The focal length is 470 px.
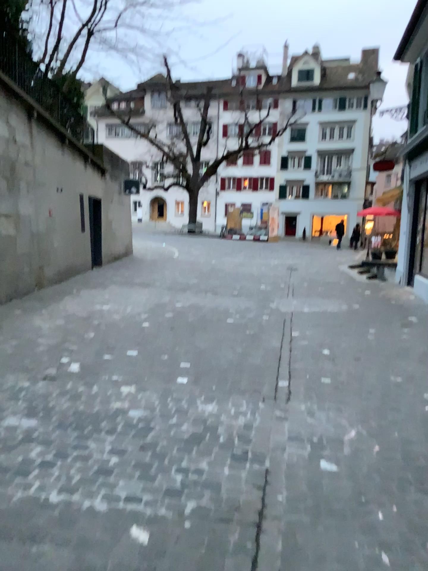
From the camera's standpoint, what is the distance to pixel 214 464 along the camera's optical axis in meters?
2.60

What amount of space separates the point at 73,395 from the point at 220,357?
1646 millimetres

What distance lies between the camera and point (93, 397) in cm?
347

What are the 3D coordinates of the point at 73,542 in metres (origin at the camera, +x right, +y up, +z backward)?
(-0.57, -1.06, -1.91)

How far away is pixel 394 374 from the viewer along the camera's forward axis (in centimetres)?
420

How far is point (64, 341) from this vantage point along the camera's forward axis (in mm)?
4891

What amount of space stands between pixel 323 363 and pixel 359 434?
5.31 feet

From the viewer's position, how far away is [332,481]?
96.4 inches

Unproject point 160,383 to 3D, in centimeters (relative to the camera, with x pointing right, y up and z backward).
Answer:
(-43, -85, -386)

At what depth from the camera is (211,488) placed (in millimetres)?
2363

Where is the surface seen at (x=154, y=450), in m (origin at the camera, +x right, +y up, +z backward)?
(-0.34, -0.99, -2.71)

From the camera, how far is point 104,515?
2.09m

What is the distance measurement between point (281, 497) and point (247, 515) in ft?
0.76

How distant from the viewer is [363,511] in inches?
86.3

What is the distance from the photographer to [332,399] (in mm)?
3664

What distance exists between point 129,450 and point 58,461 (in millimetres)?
390
